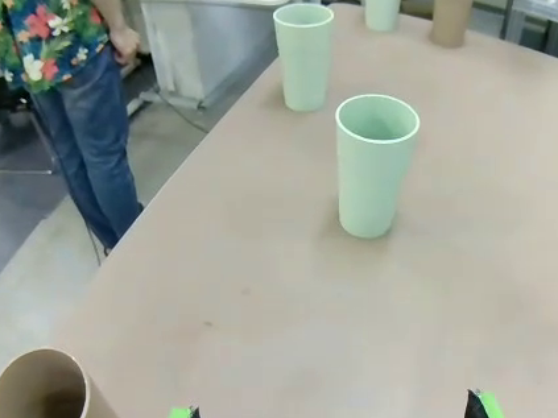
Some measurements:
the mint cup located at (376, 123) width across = 3.0 inches
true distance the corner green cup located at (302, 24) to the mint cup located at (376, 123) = 10.9 inches
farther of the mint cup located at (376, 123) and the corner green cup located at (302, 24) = the corner green cup
